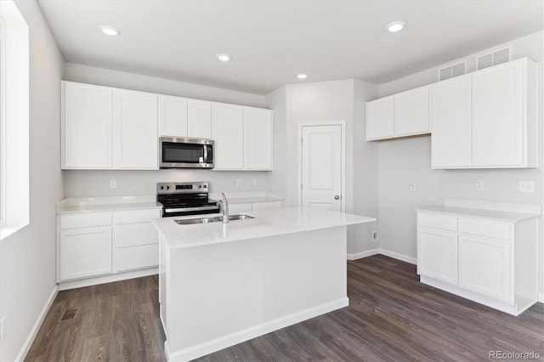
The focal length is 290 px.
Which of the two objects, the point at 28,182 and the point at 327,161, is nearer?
the point at 28,182

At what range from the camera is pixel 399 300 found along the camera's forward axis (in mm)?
2914

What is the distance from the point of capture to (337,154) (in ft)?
14.2

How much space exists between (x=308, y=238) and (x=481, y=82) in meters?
2.45

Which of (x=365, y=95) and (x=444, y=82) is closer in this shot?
(x=444, y=82)

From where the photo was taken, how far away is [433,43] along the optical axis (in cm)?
306

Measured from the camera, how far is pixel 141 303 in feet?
9.30

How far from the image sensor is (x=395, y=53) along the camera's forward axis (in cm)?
334

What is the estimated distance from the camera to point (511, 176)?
3.02 meters

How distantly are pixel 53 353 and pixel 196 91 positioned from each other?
11.8 feet

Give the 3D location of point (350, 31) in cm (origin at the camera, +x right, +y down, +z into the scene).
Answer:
(78, -148, 283)

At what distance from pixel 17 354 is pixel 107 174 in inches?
92.6

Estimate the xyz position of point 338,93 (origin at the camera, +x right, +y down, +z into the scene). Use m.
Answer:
(1.00, -1.31, 4.29)

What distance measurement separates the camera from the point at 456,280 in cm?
299

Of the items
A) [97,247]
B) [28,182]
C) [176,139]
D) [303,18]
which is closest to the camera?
[28,182]

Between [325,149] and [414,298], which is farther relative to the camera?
[325,149]

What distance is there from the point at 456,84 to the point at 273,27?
2.15m

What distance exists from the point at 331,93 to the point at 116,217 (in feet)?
11.1

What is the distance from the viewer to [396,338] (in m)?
2.24

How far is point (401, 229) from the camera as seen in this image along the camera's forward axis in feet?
13.9

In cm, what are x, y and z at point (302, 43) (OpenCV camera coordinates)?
(33, -149, 310)

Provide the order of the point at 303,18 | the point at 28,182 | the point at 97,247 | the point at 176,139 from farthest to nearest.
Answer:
the point at 176,139
the point at 97,247
the point at 303,18
the point at 28,182

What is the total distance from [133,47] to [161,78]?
3.41 feet
